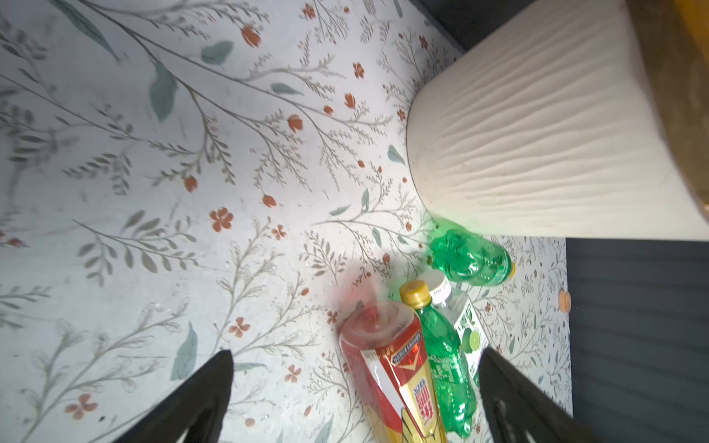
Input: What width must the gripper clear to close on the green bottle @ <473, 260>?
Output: The real-world width of the green bottle @ <473, 260> is close to 0.056m.
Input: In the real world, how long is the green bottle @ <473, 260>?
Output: Physically, the green bottle @ <473, 260> is about 0.121m in length.
